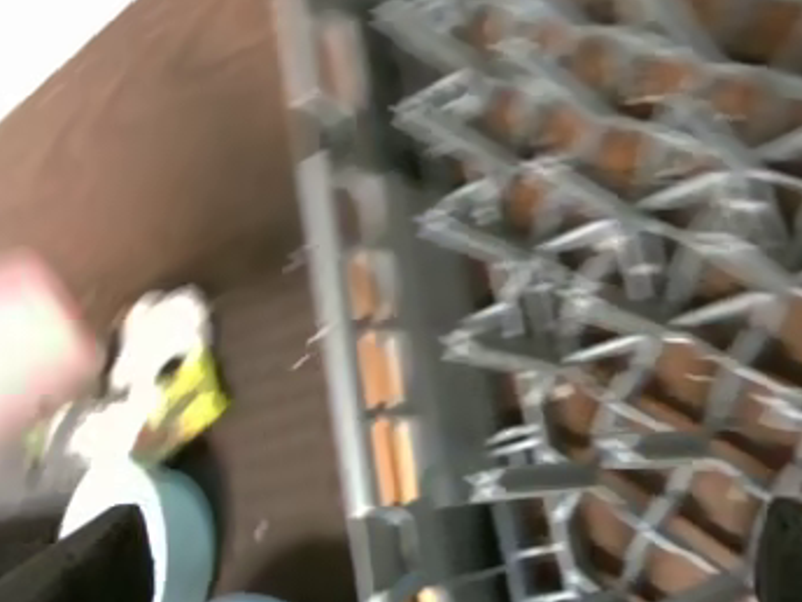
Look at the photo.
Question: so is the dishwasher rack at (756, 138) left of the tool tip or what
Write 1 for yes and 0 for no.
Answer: 0

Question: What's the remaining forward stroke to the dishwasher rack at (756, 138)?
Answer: 0.239 metres

